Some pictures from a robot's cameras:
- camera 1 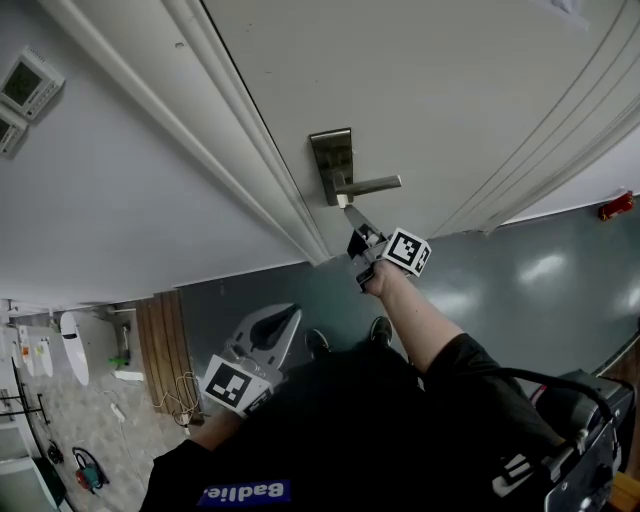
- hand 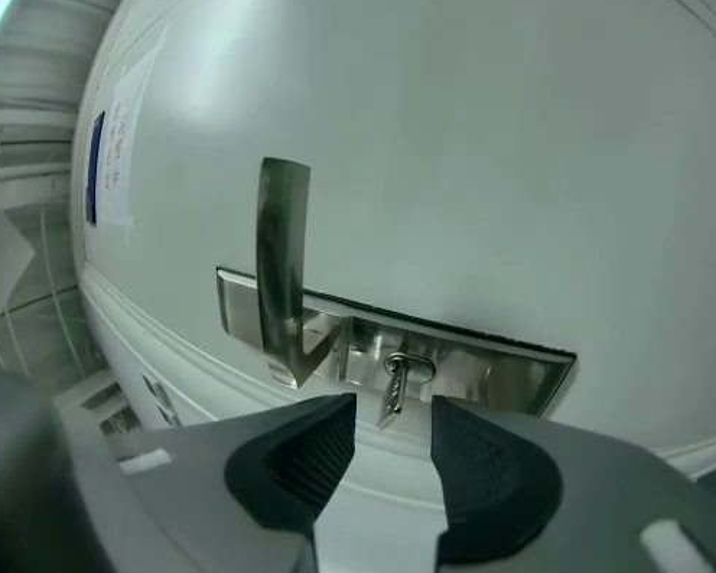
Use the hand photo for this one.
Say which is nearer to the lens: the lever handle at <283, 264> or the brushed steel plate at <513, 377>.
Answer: The lever handle.
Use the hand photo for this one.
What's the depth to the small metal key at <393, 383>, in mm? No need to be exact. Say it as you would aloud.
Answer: One hundred fifty-three millimetres.
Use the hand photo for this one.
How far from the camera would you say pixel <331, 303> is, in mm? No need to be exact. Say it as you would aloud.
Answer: One hundred seventy-three millimetres.
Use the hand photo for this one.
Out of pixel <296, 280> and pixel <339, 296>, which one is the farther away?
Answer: Pixel <339, 296>.
